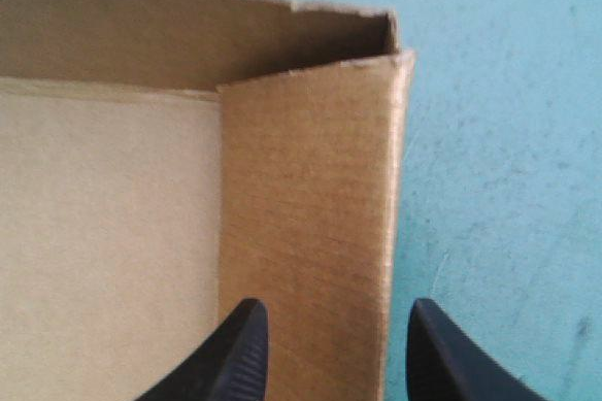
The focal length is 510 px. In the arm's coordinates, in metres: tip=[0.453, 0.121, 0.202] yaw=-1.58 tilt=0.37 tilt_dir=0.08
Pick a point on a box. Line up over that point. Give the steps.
Box: pixel (200, 138)
Where the gripper would land: (335, 314)
Offset right in the image ≈ -0.067 m
Offset up in the image ≈ 0.061 m
Image right, in the arm's axes = (cos(yaw), sin(yaw)) = (cos(-1.58), sin(-1.58)) = (-0.009, -1.000)
Image up, in the arm's axes = (-sin(yaw), cos(yaw)) = (1.000, -0.009)
Move = offset right × image right + offset up × image up = -0.067 × (-0.009, -1.000) + 0.061 × (1.000, -0.009) = (0.062, 0.066) m
New position = tip + move = (0.453, 0.121) + (0.062, 0.066) = (0.515, 0.187) m
Length of the move = √(0.062² + 0.066²) = 0.091 m
Lined up before the move (within 0.02 m)? 0.091 ≥ 0.02, so no
